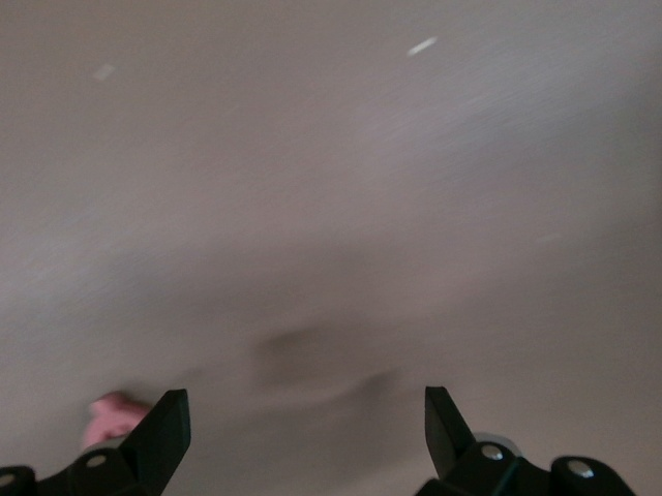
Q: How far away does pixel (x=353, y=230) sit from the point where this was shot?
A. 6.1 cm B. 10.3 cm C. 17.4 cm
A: C. 17.4 cm
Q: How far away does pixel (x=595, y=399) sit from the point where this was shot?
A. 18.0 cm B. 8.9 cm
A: A. 18.0 cm
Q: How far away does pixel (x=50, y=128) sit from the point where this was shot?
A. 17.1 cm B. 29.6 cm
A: A. 17.1 cm
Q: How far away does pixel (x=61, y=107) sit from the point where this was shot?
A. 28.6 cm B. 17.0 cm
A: B. 17.0 cm
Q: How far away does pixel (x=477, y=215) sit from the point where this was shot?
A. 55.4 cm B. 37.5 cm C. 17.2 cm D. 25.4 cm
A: C. 17.2 cm
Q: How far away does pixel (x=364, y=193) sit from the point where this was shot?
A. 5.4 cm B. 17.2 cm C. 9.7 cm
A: B. 17.2 cm
